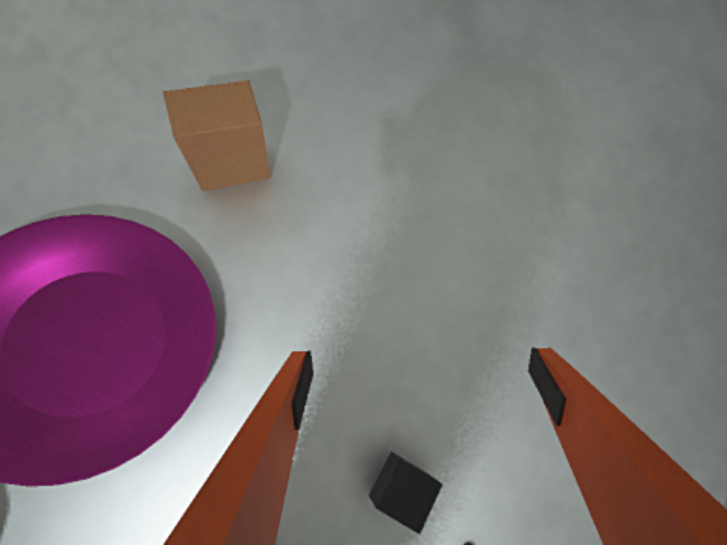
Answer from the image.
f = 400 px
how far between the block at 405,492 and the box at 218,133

31.1 centimetres

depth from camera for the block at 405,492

31.0 centimetres

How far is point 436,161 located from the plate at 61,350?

38.3 centimetres

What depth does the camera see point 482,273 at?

40.9 centimetres

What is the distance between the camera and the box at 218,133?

31.7 centimetres

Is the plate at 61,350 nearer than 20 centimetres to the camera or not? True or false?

False

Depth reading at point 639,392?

39.9 centimetres

